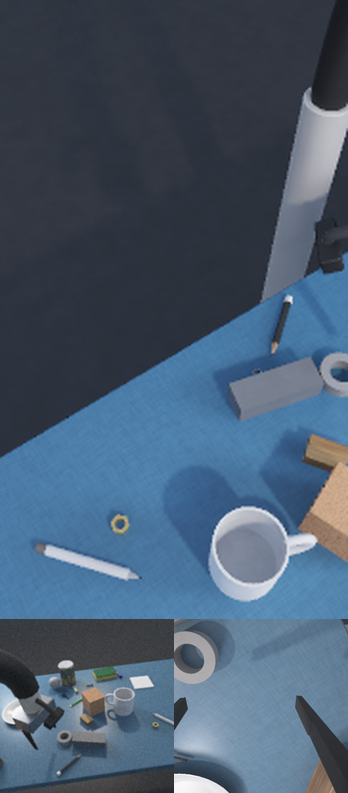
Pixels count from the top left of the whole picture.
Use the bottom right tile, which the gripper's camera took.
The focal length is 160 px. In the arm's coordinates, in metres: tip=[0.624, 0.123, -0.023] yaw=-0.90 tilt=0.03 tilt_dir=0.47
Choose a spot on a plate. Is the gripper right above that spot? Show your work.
Plate: pixel (181, 787)
Where the gripper would land: (243, 678)
Offset right in the picture ≈ -0.108 m
Offset up in the picture ≈ -0.191 m
Picture right, in the arm's axes = (cos(yaw), sin(yaw)) = (cos(-0.90), sin(-0.90)) = (0.622, -0.783)
Picture up, in the arm's axes = (-sin(yaw), cos(yaw)) = (0.783, 0.622)
Move = offset right * picture right + offset up * picture up = -0.108 * (0.622, -0.783) + (-0.191) * (0.783, 0.622) = (-0.217, -0.034) m
Target = tip + move = (0.624, 0.123) + (-0.217, -0.034) = (0.407, 0.089) m
Length of the move = sqrt((-0.217)^2 + (-0.034)^2) = 0.220 m
Lined up (within 0.02 m)? 0.220 >= 0.02, so no
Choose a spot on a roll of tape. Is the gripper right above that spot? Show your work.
Roll of tape: pixel (177, 662)
Where the gripper would land: (243, 678)
Offset right in the picture ≈ -0.070 m
Offset up in the picture ≈ 0.024 m
Picture right, in the arm's axes = (cos(yaw), sin(yaw)) = (cos(-0.90), sin(-0.90)) = (0.622, -0.783)
Picture up, in the arm's axes = (-sin(yaw), cos(yaw)) = (0.783, 0.622)
Move = offset right * picture right + offset up * picture up = -0.070 * (0.622, -0.783) + 0.024 * (0.783, 0.622) = (-0.025, 0.070) m
Target = tip + move = (0.624, 0.123) + (-0.025, 0.070) = (0.599, 0.193) m
Length of the move = sqrt((-0.025)^2 + 0.070^2) = 0.074 m
Lined up (within 0.02 m)? 0.074 >= 0.02, so no
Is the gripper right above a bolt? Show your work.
Bolt: pixel (175, 757)
Where the gripper would land: (243, 678)
Offset right in the picture ≈ -0.104 m
Offset up in the picture ≈ -0.121 m
Picture right, in the arm's axes = (cos(yaw), sin(yaw)) = (cos(-0.90), sin(-0.90)) = (0.622, -0.783)
Picture up, in the arm's axes = (-sin(yaw), cos(yaw)) = (0.783, 0.622)
Move = offset right * picture right + offset up * picture up = -0.104 * (0.622, -0.783) + (-0.121) * (0.783, 0.622) = (-0.159, 0.006) m
Target = tip + move = (0.624, 0.123) + (-0.159, 0.006) = (0.465, 0.129) m
Length of the move = sqrt((-0.159)^2 + 0.006^2) = 0.159 m
Lined up (within 0.02 m)? 0.159 >= 0.02, so no
